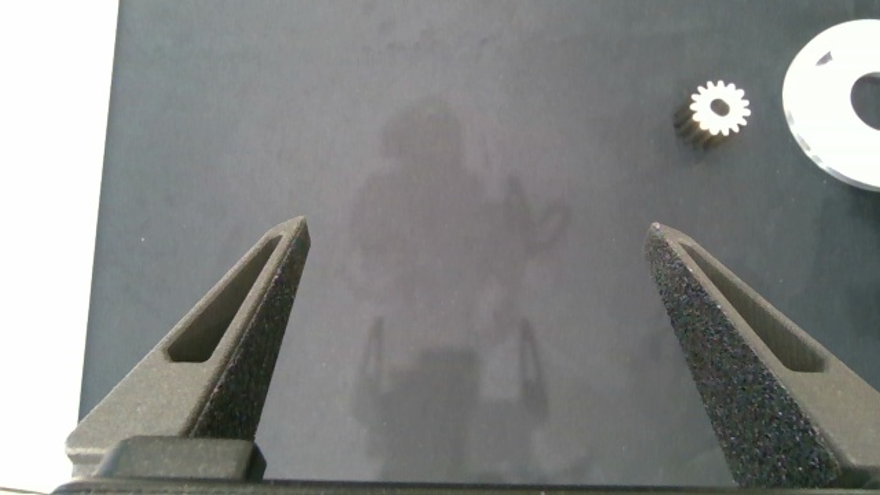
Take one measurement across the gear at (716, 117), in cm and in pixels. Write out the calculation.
Real size: about 3.8 cm
Opposite edges: (692, 97), (734, 132)
Size in pixels = sqrt((734 - 692)^2 + (132 - 97)^2) = 55 px
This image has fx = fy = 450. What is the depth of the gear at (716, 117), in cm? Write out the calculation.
Depth = focal length * real size / size in pixels = 450 * 3.8 / 55 = 31.1 cm
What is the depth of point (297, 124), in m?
0.339
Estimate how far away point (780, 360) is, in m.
0.086
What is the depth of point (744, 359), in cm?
8.3
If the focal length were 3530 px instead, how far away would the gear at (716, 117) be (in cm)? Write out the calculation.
Depth = focal length * real size / size in pixels = 3530 * 3.8 / 55 = 243.9 cm
